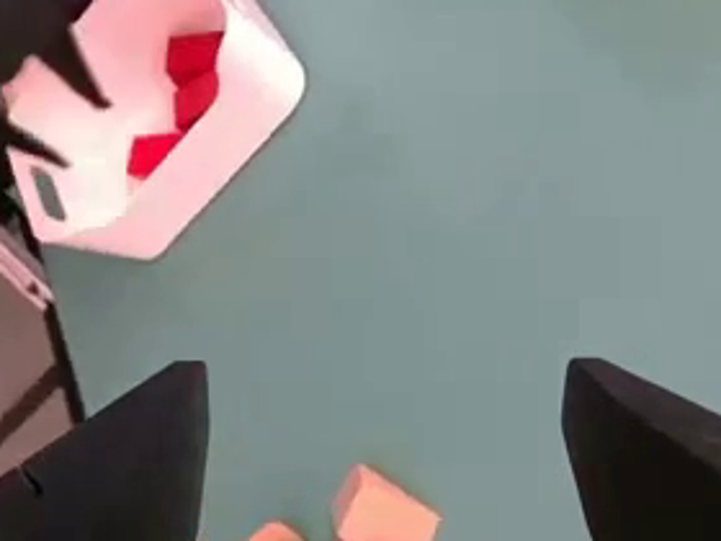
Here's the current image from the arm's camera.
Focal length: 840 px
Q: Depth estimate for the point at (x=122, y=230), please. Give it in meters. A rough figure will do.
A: 0.54 m or so.
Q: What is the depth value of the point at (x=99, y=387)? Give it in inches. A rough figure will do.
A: 23 in from the camera.
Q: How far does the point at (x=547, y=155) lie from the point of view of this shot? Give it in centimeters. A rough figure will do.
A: Maybe 42 cm.
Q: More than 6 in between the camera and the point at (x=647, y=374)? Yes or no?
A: yes
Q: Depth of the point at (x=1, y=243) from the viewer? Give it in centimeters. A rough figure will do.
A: Close to 64 cm.
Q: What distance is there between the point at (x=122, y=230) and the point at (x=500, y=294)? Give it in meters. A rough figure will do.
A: Best guess: 0.26 m.
